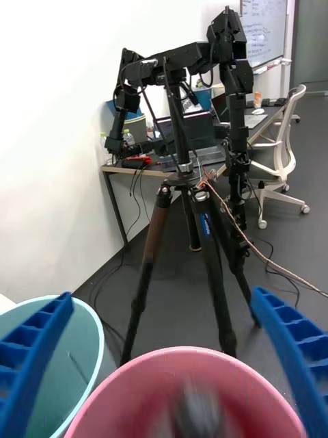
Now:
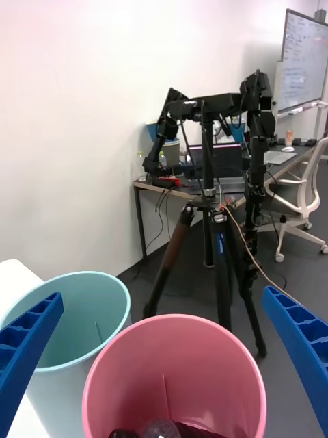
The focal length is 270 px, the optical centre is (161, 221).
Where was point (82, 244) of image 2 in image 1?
[56, 242]
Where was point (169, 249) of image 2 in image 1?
[150, 238]
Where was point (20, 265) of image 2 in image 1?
out of view
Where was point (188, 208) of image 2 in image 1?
[165, 189]
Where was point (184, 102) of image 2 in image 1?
[141, 62]
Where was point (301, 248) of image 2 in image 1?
[282, 212]
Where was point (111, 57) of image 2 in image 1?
[53, 25]
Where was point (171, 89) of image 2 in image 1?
[124, 50]
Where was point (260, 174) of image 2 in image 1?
[242, 139]
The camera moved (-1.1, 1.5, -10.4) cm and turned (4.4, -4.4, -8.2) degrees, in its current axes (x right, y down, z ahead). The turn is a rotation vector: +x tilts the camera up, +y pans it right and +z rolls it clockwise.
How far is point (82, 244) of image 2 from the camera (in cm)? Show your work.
Match in image 1: (56, 242)
Lens distortion: small
With the camera's turn undone = (56, 242) rotated by (-4.4, 4.4, 8.2) degrees = (75, 249)
Shift in x = 75 - 82 = -7 px, too small to triangulate
Estimated depth ≈ 172.8 cm
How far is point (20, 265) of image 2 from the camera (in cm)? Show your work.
Match in image 1: out of view, so can't triangulate
Estimated depth ≈ 84.9 cm
